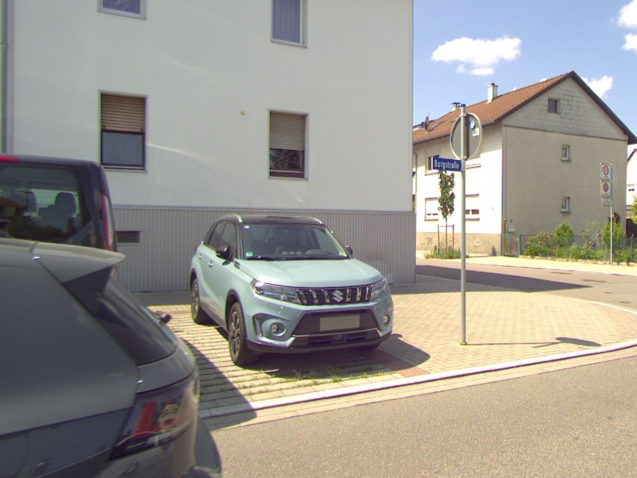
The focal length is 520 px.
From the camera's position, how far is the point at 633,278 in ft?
49.1

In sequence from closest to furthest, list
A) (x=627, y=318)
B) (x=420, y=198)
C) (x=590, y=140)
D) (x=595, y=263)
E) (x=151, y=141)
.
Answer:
(x=627, y=318) → (x=151, y=141) → (x=595, y=263) → (x=590, y=140) → (x=420, y=198)

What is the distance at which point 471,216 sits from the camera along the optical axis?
2964 cm

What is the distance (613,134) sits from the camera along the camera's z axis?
1189 inches

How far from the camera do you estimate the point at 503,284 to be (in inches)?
545

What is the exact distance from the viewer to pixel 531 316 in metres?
8.51

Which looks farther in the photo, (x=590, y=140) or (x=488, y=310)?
(x=590, y=140)

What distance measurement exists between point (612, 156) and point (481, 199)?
965cm

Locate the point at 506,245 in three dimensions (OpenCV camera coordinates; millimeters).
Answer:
(10179, 366, 26916)

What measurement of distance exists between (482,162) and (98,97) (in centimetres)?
2232

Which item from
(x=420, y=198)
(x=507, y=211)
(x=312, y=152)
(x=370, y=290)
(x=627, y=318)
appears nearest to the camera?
(x=370, y=290)

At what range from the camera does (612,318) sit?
27.0ft

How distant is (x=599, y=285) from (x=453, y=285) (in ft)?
13.9

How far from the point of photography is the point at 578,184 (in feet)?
96.6

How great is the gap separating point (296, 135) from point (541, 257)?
1606cm

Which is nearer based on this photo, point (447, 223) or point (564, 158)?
point (564, 158)

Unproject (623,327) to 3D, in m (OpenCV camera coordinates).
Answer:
(4.73, 1.33, 7.53)

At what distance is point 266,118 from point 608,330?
848 cm

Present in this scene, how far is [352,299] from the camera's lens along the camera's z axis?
18.0 feet

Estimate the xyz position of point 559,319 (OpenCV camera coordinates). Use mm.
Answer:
(3973, 1289, 8120)

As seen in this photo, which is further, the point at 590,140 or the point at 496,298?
the point at 590,140

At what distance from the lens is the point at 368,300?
18.6 feet

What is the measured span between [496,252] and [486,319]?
805 inches
